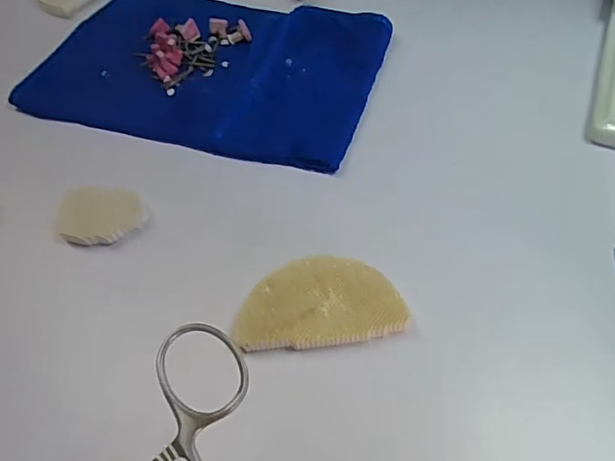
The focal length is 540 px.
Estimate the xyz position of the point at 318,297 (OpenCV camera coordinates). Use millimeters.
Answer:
(5, 30, 249)

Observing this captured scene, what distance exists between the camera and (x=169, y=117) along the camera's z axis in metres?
0.332

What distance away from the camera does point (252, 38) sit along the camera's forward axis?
36.6 cm

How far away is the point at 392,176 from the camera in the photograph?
417 mm

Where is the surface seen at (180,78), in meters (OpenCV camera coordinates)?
(-0.082, -0.099, 0.351)

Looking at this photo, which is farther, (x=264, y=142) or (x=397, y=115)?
(x=397, y=115)

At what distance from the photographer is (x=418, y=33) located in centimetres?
39.5

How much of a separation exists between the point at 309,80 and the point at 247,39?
0.201 ft

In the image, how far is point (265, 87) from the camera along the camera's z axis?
33.7 cm

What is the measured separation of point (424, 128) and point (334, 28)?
0.104 m

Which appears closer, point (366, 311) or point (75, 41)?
point (366, 311)

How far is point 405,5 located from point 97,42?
0.225 m

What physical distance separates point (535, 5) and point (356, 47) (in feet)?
0.496

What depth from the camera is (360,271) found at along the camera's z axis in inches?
10.07

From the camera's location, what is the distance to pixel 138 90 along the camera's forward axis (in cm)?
34.8

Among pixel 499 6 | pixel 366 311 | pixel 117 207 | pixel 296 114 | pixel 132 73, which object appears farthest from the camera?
pixel 499 6

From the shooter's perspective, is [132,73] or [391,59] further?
[391,59]

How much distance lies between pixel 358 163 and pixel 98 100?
187 mm

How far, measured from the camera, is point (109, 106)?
0.341 meters

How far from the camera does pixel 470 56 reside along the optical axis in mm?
391

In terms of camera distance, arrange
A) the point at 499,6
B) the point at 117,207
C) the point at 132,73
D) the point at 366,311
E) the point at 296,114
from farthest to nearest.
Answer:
the point at 499,6, the point at 132,73, the point at 296,114, the point at 117,207, the point at 366,311

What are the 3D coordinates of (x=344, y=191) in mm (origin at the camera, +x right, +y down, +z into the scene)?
(29, -31, 419)

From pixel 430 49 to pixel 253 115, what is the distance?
0.519 ft
